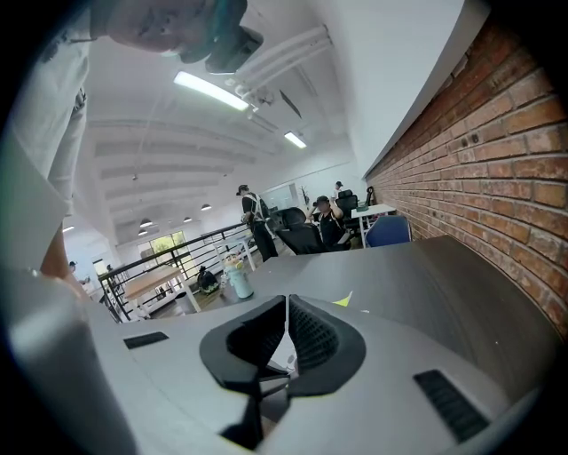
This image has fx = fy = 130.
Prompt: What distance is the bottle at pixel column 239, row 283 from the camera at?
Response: 0.58 metres.

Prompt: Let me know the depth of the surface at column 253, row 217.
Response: 2.57 metres.

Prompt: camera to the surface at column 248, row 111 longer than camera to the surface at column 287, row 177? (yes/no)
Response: No.

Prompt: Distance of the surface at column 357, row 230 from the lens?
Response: 2.99 metres.

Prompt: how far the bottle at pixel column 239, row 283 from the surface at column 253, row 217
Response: 2.10 metres.

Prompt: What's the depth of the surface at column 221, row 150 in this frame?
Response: 4.00 metres.

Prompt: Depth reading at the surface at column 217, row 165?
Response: 4.86 metres.

